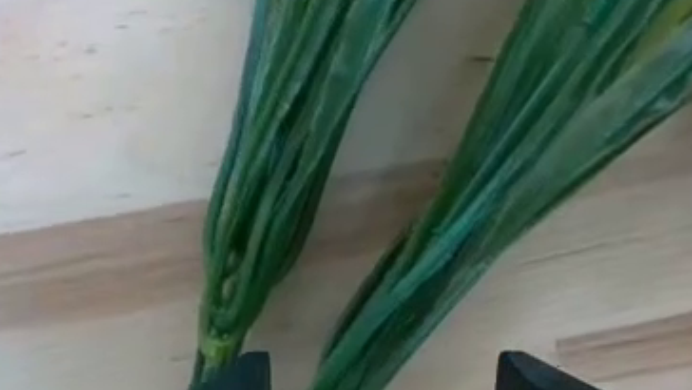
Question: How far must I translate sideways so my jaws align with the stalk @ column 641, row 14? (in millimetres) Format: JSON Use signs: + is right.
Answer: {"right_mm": 49}

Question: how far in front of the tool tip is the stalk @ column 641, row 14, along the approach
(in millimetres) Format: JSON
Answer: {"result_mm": 36}

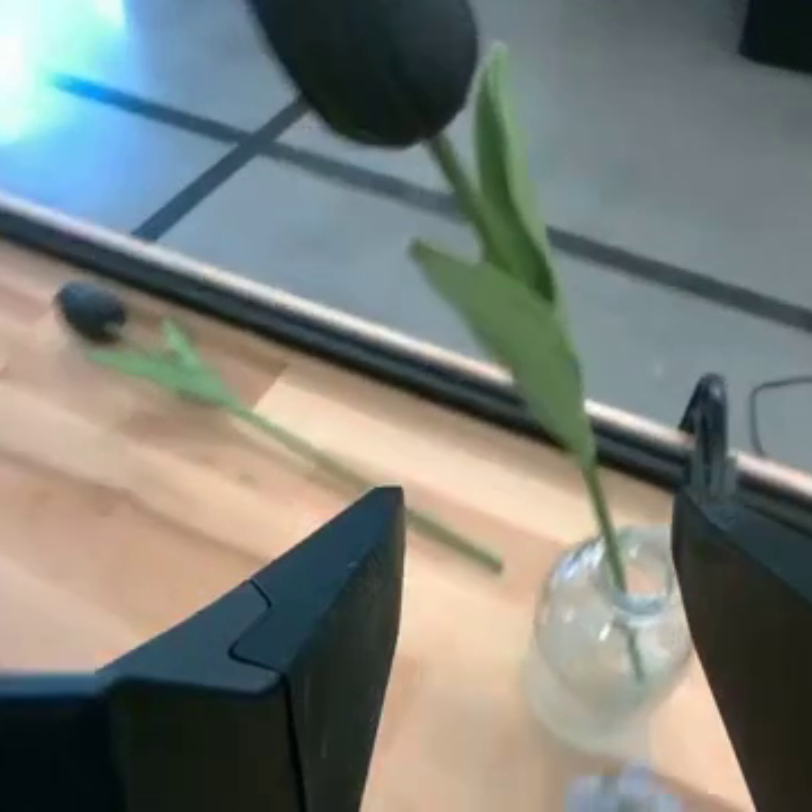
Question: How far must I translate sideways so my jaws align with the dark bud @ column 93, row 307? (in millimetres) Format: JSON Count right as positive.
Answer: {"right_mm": -255}

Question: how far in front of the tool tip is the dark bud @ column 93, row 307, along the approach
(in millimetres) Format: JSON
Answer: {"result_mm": 345}

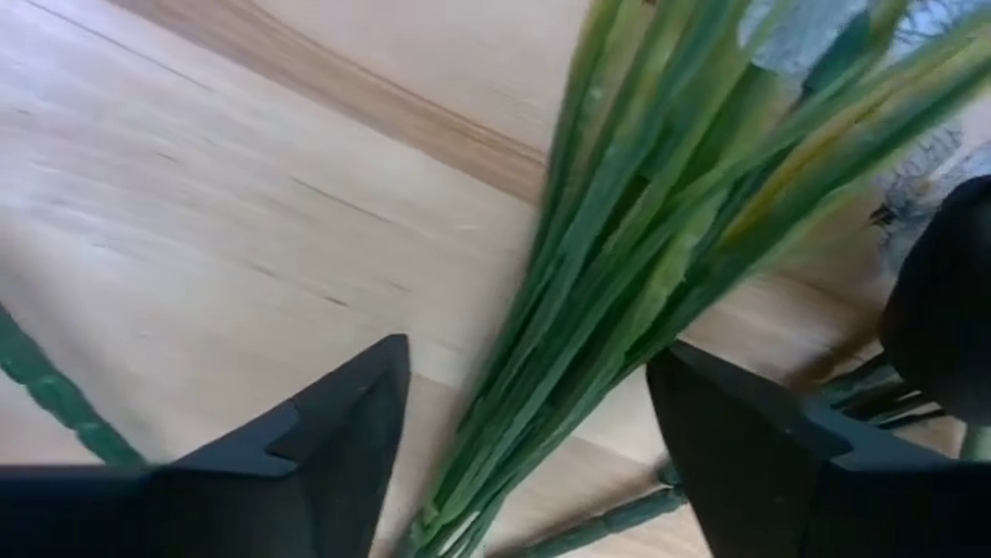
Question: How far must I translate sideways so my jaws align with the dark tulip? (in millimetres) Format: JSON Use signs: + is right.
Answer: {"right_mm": 70}

